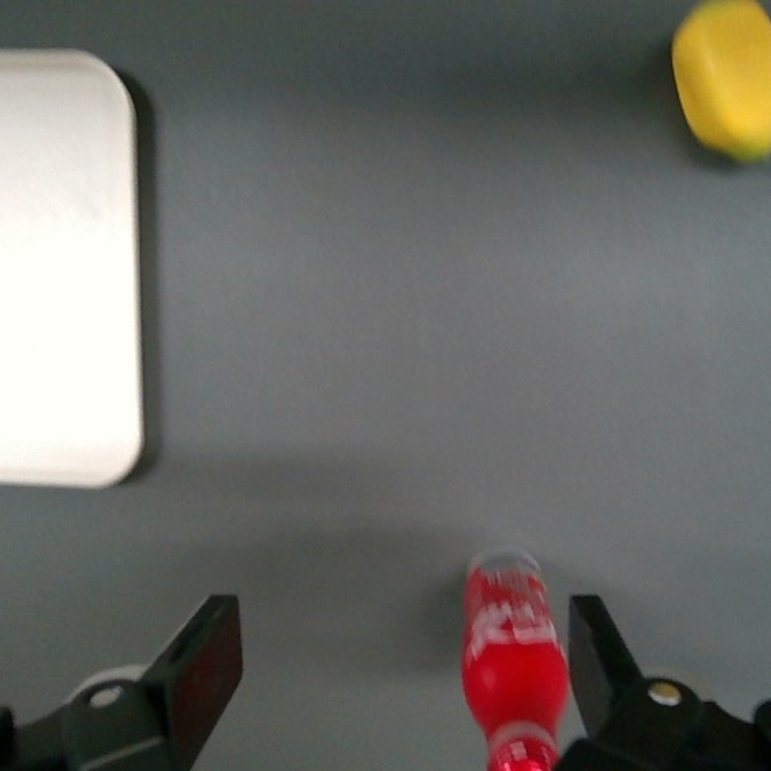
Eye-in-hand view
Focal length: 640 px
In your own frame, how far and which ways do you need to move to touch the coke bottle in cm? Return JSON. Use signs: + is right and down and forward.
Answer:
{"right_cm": 4.5, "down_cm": 8.7, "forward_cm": 12.4}
